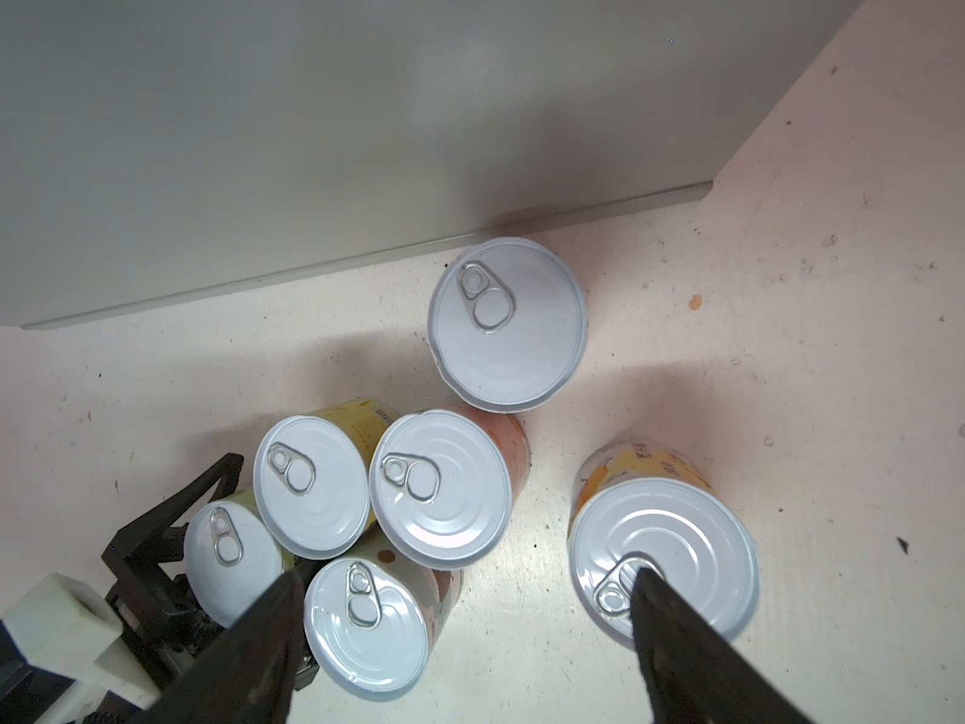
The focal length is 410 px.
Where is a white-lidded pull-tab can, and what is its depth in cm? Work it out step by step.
Position in the image: (377, 607)
Opposite edges: (311, 582), (433, 646)
Apparent size = √((433 - 311)² + (646 - 582)²) = 138 px
Physical size ≈ 7.5 cm
Distance from the camera = focal length · physical size / apparent size = 410 · 7.5 / 138 = 22.3 cm
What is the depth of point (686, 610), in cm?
7.6
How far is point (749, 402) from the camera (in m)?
0.21
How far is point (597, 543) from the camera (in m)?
0.18
